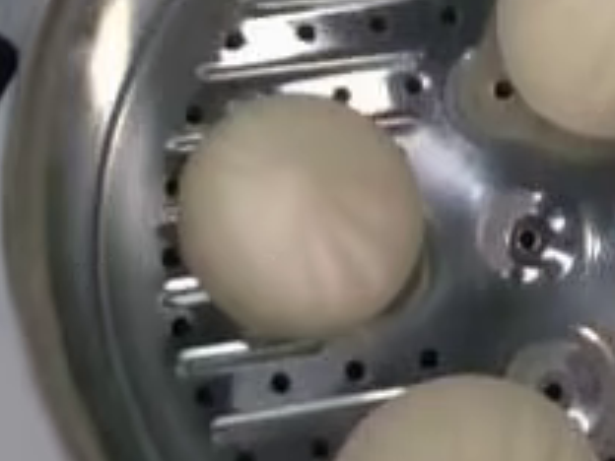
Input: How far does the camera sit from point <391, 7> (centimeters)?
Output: 34.3 cm.
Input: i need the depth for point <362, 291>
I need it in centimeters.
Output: 28.9 cm.
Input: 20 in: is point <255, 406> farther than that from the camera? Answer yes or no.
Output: No.
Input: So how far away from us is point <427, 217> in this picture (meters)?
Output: 0.327 m.
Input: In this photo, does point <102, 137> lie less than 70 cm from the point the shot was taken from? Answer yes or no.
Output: Yes.
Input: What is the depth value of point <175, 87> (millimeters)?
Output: 337 mm.
